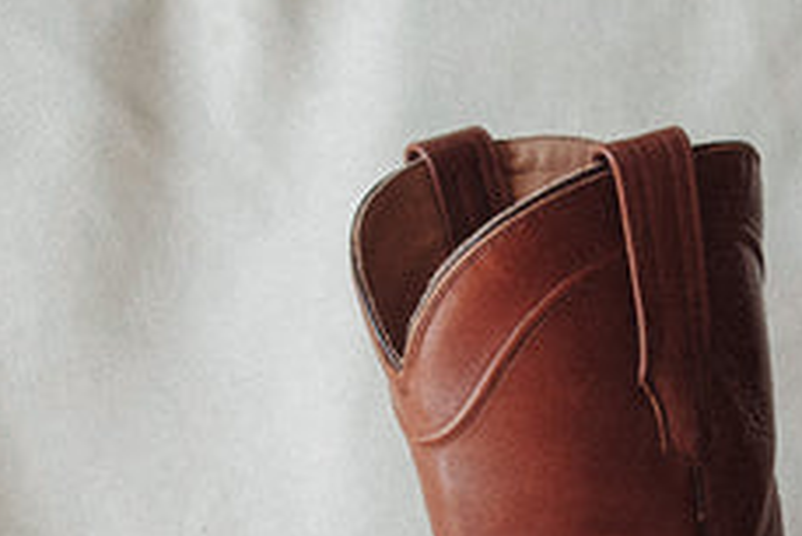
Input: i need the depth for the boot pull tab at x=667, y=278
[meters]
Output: Its depth is about 0.69 meters.
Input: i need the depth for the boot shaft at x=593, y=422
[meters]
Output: Its depth is about 0.70 meters.
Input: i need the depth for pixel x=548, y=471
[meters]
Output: Its depth is about 0.70 meters.
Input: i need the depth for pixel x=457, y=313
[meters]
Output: Its depth is about 0.68 meters.
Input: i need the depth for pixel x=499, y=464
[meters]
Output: Its depth is about 0.70 meters.
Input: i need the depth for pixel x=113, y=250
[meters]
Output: Its depth is about 0.90 meters.
